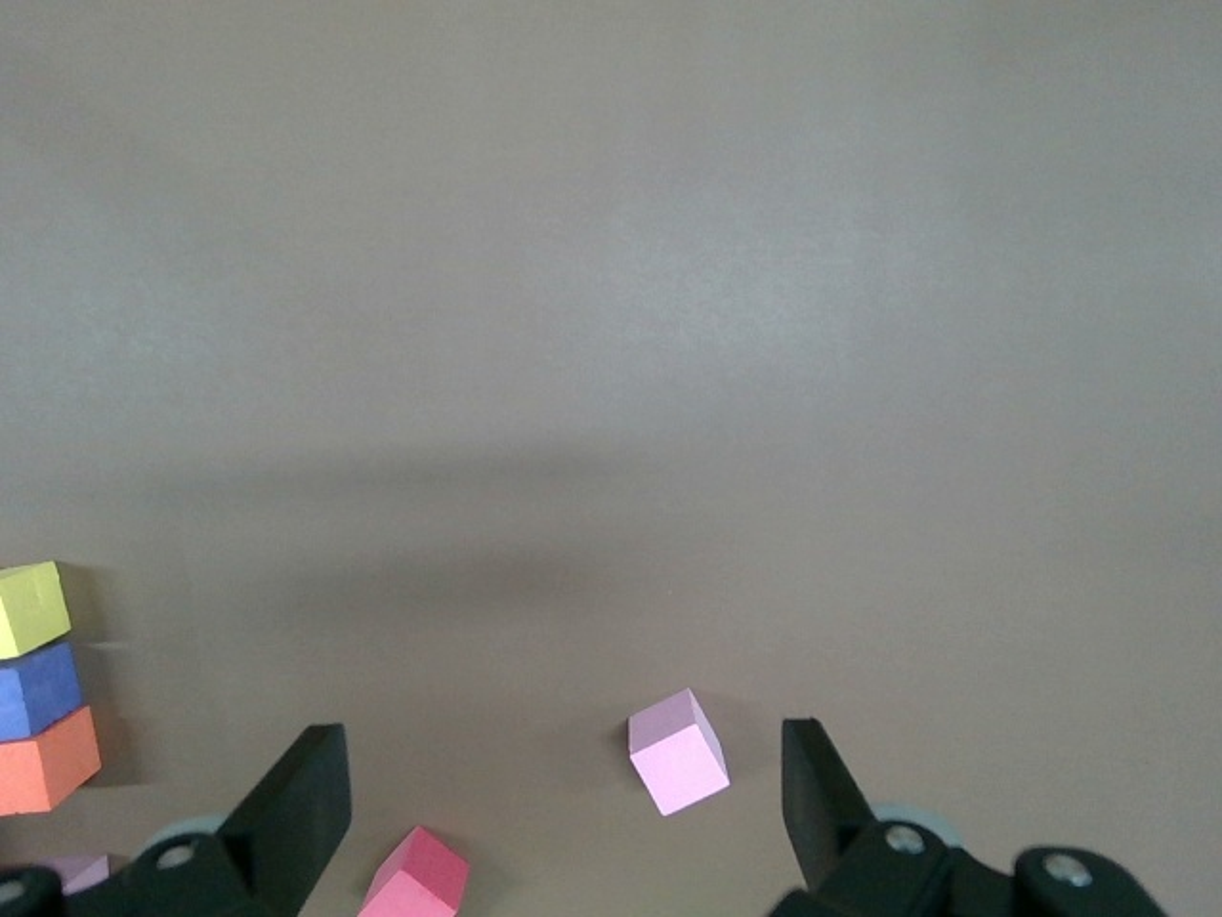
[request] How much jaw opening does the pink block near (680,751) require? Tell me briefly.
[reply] Something like 7 centimetres.
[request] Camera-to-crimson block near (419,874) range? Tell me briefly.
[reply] The camera is 61 centimetres from the crimson block near (419,874).
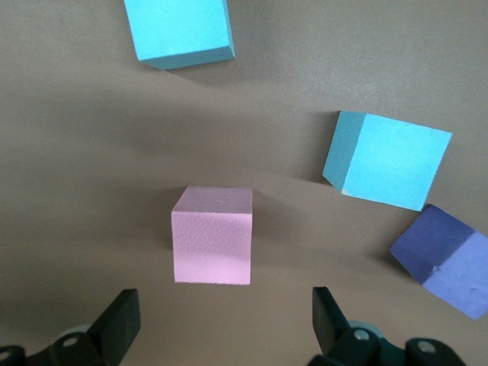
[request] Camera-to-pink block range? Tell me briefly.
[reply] The camera is 21 centimetres from the pink block.
